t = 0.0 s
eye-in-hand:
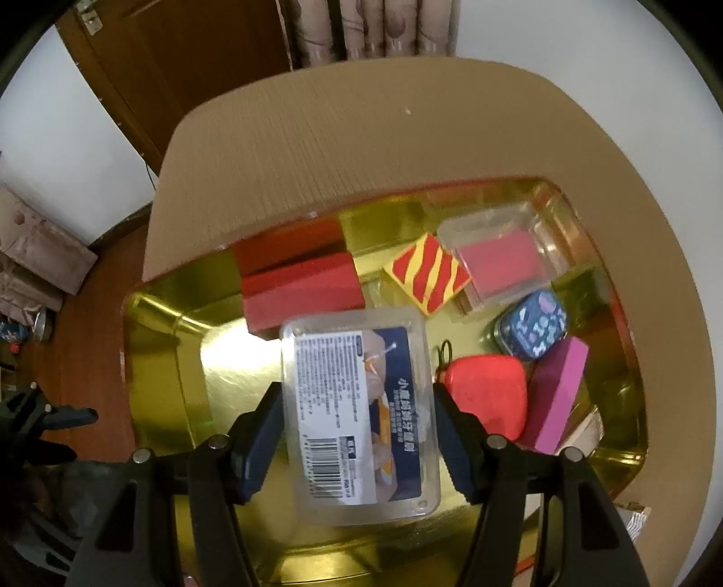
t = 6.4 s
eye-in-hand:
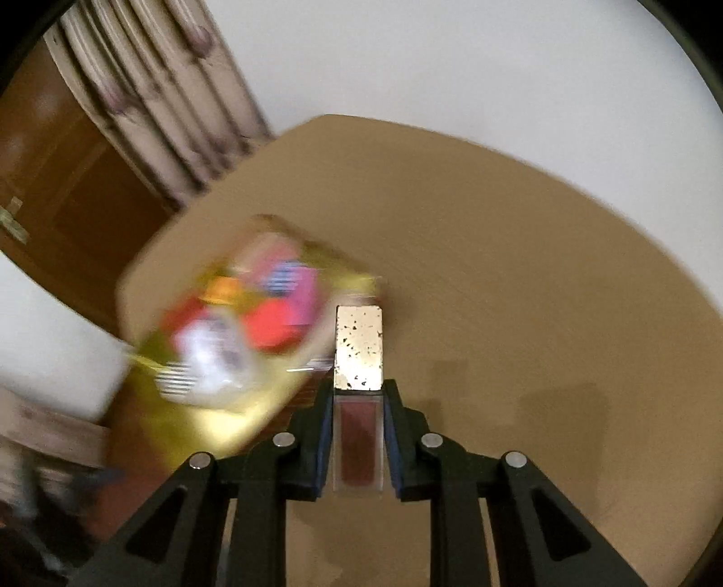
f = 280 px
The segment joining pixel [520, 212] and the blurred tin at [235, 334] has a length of 359 millimeters.
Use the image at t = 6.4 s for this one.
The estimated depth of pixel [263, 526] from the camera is 46 millimeters.
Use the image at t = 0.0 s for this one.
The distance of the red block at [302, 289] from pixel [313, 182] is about 78 millimeters.
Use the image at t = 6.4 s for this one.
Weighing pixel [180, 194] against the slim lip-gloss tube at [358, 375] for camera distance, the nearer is the slim lip-gloss tube at [358, 375].
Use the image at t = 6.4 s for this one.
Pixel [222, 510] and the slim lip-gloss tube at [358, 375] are 75 millimeters apart.
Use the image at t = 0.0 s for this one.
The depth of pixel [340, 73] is 223 millimeters.
